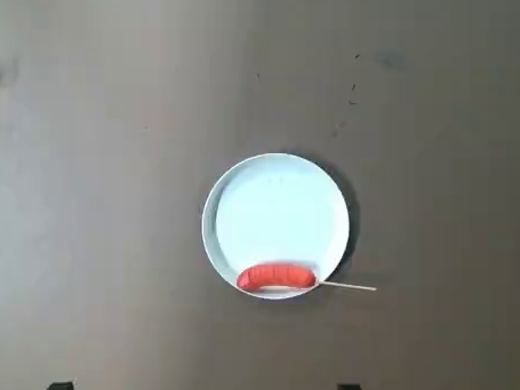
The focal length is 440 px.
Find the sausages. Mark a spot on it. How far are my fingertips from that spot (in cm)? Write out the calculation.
Where the fingertips would meet: pixel (209, 388), depth ~ 15.6 cm
Sausages: pixel (278, 276), depth ~ 55.1 cm
Ahead = object depth - fingertip depth = 55.1 - 15.6 = 39.5 cm
Right of the fingertips ~ 6.4 cm
Down from the fingertips ~ -0.1 cm
Straight-line distance = sqrt(ahead**2 + right**2 + down**2) = sqrt(39.5**2 + 6.4**2 + (-0.1)**2) = 40.0 cm
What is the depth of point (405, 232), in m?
0.562
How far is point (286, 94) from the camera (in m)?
0.548
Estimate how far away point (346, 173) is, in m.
0.556
